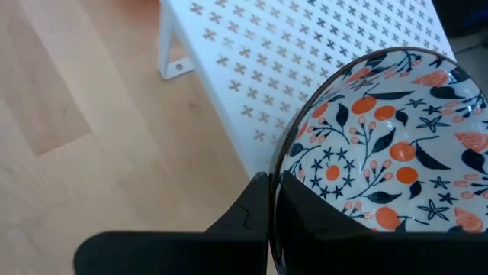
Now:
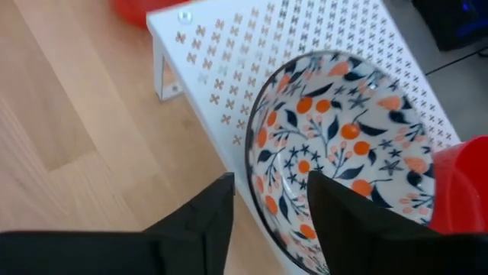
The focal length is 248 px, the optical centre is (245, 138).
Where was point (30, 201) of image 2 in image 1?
[17, 185]
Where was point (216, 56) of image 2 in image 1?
[238, 34]
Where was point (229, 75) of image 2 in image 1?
[252, 58]
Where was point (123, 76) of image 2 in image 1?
[121, 48]
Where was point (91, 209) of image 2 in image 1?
[86, 196]
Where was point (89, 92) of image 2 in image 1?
[83, 65]
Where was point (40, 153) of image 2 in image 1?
[27, 132]
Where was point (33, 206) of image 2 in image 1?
[20, 191]
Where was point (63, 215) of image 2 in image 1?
[54, 202]
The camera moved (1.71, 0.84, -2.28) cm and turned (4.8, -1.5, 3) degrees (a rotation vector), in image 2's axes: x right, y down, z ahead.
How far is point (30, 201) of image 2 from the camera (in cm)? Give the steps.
Same point in image 1: (17, 185)
Lens distortion: small
With the camera's turn undone = (17, 185) rotated by (-4.8, 1.5, -3) degrees = (27, 217)
Parallax in y = 217 - 201 = 16 px
Pixels from centre = 217 - 138 = 79 px
Depth = (focal length * move down - pixels from centre * move ahead) / parallax = (248 * 0.84 - 79 * (-2.28)) / 16 = (208.32 - (-180.12)) / 16 = 388.44 / 16 = 24.3 cm
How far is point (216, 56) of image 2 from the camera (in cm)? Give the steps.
Same point in image 1: (238, 34)
Lens distortion: small
With the camera's turn undone = (238, 34) rotated by (-4.8, 1.5, -3) degrees = (240, 58)
Parallax in x = 240 - 216 = 24 px
Pixels from centre = 240 - 245 = -5 px
Depth = (focal length * move right - pixels from centre * move ahead) / parallax = (248 * 1.71 - (-5) * (-2.28)) / 24 = (424.08 - 11.4) / 24 = 412.68 / 24 = 17.2 cm
